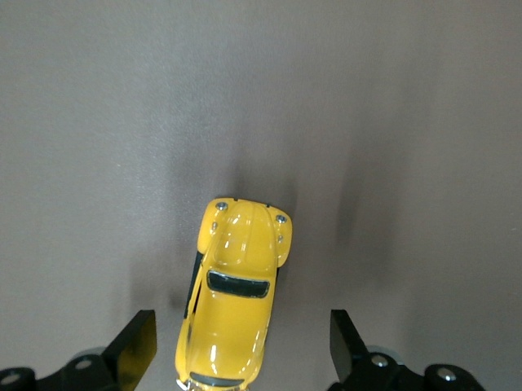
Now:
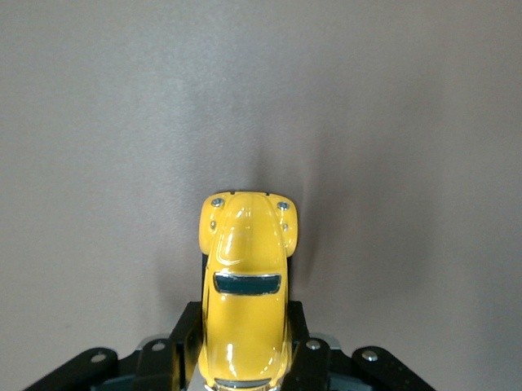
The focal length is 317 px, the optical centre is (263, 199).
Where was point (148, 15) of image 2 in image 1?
[137, 276]
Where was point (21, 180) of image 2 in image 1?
out of view
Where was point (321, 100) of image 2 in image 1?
[285, 347]
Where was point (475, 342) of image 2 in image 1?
out of view
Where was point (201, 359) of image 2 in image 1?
moved
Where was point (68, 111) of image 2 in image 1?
[56, 353]
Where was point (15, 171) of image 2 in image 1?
out of view
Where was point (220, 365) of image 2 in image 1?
moved
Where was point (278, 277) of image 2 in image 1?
moved
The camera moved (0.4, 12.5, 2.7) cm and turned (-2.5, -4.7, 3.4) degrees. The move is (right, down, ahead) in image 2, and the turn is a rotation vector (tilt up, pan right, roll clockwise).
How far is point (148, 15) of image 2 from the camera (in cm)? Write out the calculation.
In image 1: (137, 276)
Lens distortion: small
Corrected for the turn = (137, 276) rotated by (2.5, 4.7, -3.4) degrees = (171, 266)
Disparity in y = 266 − 15 = 251 px
Pixels from centre = 266 − 199 = 67 px
Depth = (focal length × move down − pixels from centre × move ahead) / disparity = (317 × 12.5 − 67 × 2.7) / 251 = (3962.5 − 180.9) / 251 = 3781.6 / 251 = 15.1 cm
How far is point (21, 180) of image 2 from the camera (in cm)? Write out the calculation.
In image 1: out of view, so can't triangulate
Estimated depth ≈ 15.7 cm
